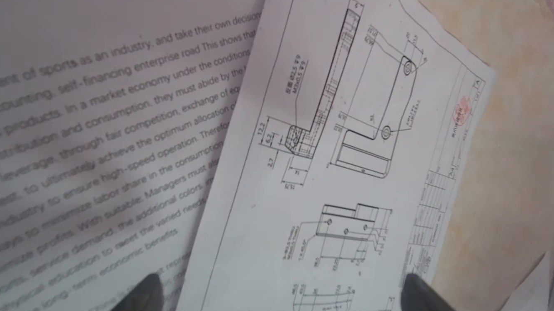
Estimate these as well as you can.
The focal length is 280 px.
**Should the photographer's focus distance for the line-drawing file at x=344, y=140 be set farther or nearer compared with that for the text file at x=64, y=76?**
Farther.

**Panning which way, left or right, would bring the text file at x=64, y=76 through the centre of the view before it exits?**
Left.

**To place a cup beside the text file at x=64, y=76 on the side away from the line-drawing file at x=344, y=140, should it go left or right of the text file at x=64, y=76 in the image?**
Left.

